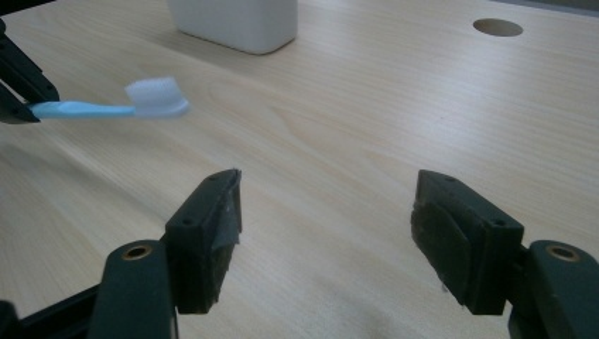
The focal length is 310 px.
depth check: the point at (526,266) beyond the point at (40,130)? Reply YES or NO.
NO

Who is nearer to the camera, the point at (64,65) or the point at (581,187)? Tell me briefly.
The point at (581,187), by the look of it.

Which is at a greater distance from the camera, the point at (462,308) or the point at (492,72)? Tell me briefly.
The point at (492,72).

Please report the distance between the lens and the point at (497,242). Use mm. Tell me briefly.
That's 68 millimetres.

